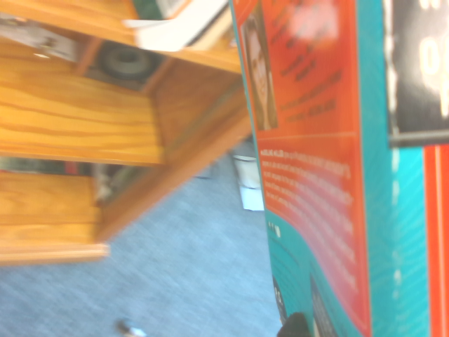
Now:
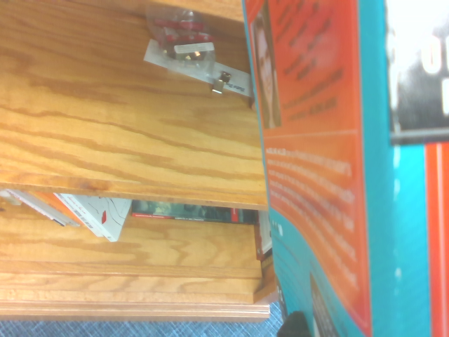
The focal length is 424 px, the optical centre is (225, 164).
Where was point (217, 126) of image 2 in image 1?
[42, 88]
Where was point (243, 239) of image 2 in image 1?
[79, 189]
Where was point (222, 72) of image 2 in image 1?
[48, 38]
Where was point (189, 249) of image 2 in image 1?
[25, 200]
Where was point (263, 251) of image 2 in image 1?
[98, 198]
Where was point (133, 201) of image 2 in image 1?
out of view
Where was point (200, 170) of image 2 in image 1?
[26, 128]
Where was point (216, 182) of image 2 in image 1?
[41, 138]
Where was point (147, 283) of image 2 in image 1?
out of view
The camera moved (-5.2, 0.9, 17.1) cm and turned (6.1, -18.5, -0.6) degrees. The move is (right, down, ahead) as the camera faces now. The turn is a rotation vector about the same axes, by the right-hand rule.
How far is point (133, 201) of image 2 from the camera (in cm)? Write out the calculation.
Match in image 1: out of view, so can't triangulate
Depth ≈ 94.9 cm
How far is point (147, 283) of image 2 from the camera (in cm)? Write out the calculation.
Match in image 1: out of view, so can't triangulate
Depth ≈ 91.2 cm
